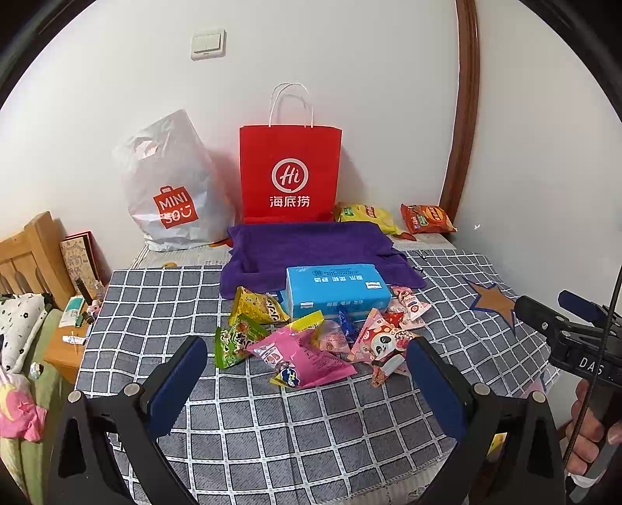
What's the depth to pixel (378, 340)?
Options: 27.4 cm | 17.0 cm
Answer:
27.4 cm
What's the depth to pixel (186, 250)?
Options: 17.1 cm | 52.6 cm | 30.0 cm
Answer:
52.6 cm
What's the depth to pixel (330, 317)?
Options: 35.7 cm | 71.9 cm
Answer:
35.7 cm
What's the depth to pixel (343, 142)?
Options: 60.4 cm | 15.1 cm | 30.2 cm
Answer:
60.4 cm
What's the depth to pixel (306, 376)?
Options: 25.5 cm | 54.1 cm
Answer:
25.5 cm
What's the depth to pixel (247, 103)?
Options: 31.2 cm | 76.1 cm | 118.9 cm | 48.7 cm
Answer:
48.7 cm
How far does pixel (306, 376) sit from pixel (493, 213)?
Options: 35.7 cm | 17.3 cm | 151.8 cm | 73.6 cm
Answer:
73.6 cm
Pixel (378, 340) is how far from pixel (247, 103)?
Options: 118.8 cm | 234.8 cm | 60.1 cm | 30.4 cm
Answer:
60.1 cm
